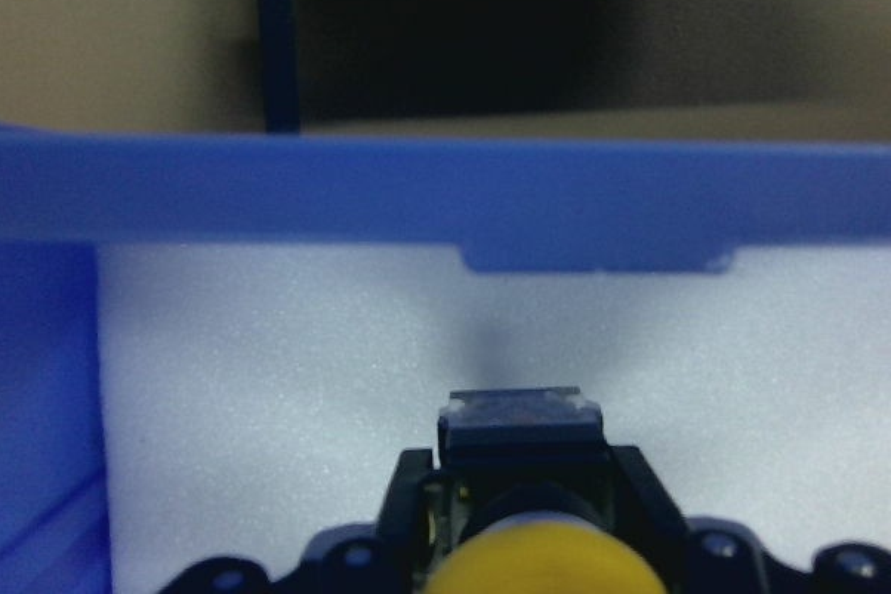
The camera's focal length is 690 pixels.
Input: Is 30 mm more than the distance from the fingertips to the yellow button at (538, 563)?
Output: No.
